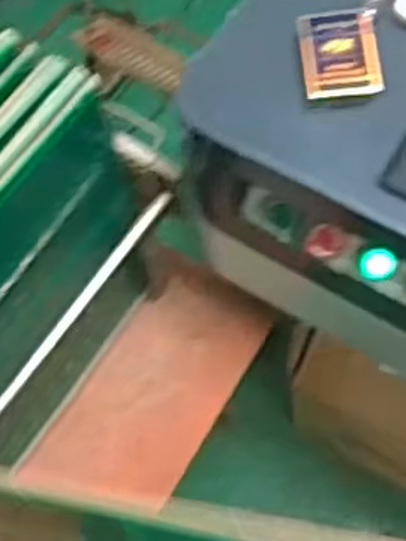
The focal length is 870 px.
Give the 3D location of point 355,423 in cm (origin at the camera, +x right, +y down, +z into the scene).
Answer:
(23.1, 23.0, 130.3)

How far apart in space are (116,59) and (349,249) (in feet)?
2.245

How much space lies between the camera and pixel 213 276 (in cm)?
101.2

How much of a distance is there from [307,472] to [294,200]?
2.485ft

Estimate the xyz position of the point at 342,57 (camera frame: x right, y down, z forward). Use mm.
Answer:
(118, -180, 732)

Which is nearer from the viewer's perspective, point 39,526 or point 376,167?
point 376,167

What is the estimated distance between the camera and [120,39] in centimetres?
132.9

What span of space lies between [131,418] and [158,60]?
55.5 centimetres

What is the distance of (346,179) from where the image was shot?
701 mm

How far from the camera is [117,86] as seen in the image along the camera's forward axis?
1.576 metres

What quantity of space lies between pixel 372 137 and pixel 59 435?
1.605ft

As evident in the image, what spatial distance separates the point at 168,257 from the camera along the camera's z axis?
100.1cm

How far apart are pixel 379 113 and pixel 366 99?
0.70 inches

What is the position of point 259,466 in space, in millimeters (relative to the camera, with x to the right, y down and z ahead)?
(94, 323, 1427)

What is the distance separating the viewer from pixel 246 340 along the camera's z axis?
100.6 cm

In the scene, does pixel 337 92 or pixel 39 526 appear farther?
pixel 39 526

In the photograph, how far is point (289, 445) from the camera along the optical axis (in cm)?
141.8

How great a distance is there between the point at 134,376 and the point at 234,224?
0.235 m

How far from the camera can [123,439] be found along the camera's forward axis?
0.983 m

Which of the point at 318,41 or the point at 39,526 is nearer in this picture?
the point at 318,41

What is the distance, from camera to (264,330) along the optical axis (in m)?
1.007
